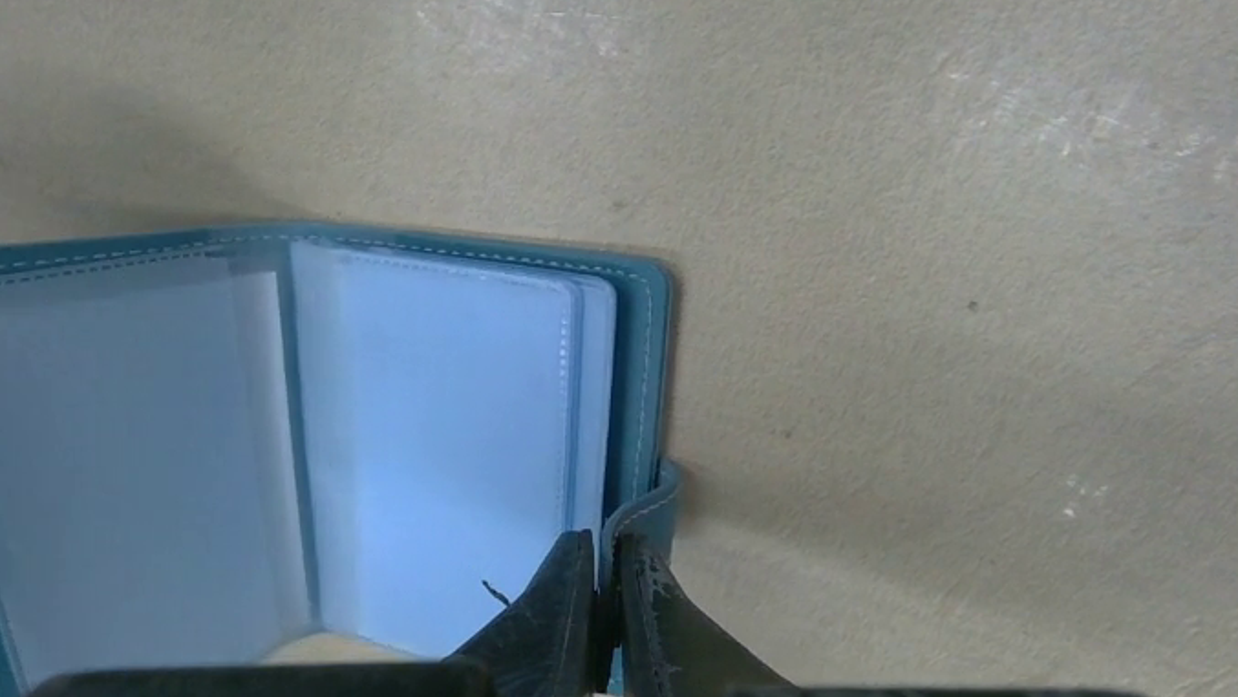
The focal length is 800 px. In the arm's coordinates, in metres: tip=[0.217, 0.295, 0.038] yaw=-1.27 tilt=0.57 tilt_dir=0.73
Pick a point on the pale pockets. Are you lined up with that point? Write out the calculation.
Pale pockets: pixel (108, 445)
Spot straight below the gripper: (638, 514)
Offset right in the image ≈ -0.090 m
Offset up in the image ≈ 0.021 m
Image right, in the arm's axes = (cos(yaw), sin(yaw)) = (cos(-1.27), sin(-1.27)) = (0.296, -0.955)
Image up, in the arm's axes = (-sin(yaw), cos(yaw)) = (0.955, 0.296)
Move = offset right × image right + offset up × image up = -0.090 × (0.296, -0.955) + 0.021 × (0.955, 0.296) = (-0.007, 0.092) m
Goal = tip + move = (0.217, 0.295) + (-0.007, 0.092) = (0.210, 0.387) m
Length of the move = √((-0.007)² + 0.092²) = 0.092 m
Lined up (within 0.02 m)? 0.092 ≥ 0.02, so no
